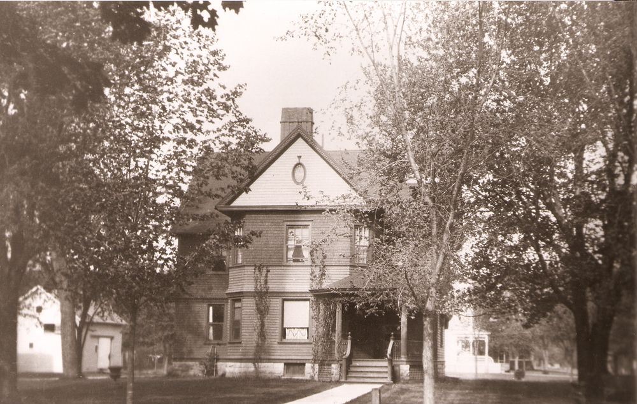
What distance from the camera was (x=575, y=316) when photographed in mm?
13547

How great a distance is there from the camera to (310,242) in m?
27.7

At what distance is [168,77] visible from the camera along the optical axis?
14.7 meters

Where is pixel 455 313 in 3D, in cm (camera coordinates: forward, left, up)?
(1748, -331, -272)

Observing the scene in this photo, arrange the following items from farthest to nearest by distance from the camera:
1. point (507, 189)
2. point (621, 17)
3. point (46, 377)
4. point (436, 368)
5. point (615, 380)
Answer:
point (436, 368), point (46, 377), point (507, 189), point (621, 17), point (615, 380)

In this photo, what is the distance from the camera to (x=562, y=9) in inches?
600

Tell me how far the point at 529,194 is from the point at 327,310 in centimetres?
1226

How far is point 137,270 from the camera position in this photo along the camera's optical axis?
14.0 metres

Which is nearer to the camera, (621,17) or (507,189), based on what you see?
(621,17)

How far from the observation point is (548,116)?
15.2 m

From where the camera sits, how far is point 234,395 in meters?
18.6

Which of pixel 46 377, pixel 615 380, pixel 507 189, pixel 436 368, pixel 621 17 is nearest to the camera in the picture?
pixel 615 380

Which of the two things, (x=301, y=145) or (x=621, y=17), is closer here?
(x=621, y=17)

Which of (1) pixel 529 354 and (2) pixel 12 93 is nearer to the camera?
(2) pixel 12 93

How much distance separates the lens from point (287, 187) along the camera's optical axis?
28.0 m

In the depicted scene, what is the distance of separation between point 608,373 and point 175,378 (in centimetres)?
1889

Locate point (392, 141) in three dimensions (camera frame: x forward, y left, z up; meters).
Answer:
(16.25, -1.66, 1.36)

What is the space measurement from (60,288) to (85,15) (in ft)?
20.0

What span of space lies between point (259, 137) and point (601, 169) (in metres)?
6.97

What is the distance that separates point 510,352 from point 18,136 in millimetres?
16983

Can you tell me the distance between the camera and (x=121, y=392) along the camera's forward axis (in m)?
17.4

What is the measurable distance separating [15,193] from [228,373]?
15192mm

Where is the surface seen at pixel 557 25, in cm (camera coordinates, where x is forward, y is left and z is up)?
(1541, -512, 377)
